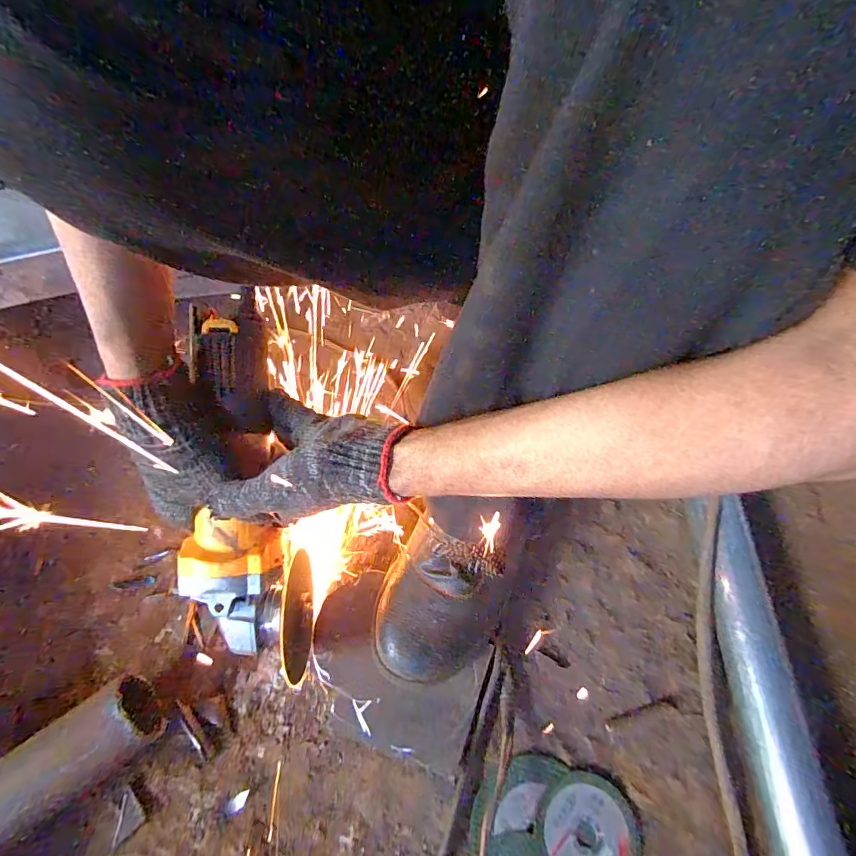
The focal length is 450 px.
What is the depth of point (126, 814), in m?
0.37
